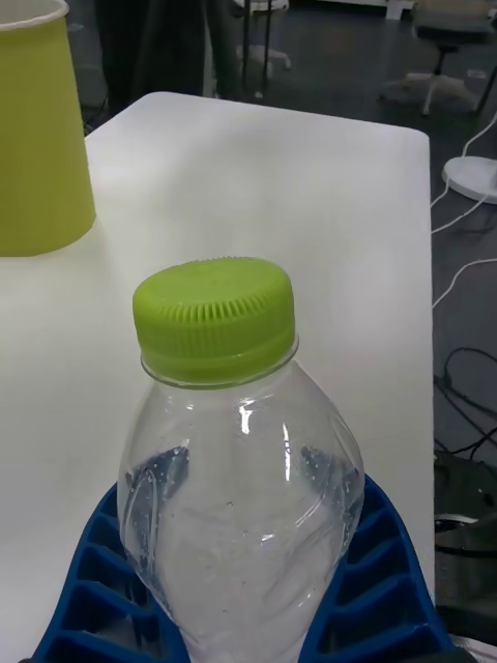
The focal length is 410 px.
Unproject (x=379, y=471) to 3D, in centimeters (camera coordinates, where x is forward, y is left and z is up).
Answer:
(33.1, -10.8, -11.3)

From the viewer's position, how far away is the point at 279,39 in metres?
4.230

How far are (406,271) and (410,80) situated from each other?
3415mm

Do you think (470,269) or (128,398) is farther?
(470,269)

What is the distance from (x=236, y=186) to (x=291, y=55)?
4062mm

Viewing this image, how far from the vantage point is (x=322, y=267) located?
0.506 m

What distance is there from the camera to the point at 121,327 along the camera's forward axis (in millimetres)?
424

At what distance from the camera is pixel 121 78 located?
1608 mm

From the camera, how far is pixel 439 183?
7.292 feet

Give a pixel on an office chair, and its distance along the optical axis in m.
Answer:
(451, 40), 2.593 m

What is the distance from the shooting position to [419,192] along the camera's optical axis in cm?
64.0

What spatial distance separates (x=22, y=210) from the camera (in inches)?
17.71

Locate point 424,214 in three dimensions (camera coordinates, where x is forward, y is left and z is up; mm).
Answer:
(596, -261, 174)

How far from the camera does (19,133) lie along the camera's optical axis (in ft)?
1.289

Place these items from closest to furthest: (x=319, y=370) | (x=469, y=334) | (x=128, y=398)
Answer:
(x=128, y=398), (x=319, y=370), (x=469, y=334)

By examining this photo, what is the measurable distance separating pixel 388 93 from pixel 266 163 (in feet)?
10.344

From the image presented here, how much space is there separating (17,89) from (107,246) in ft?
0.616

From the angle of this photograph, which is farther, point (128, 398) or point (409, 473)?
point (128, 398)
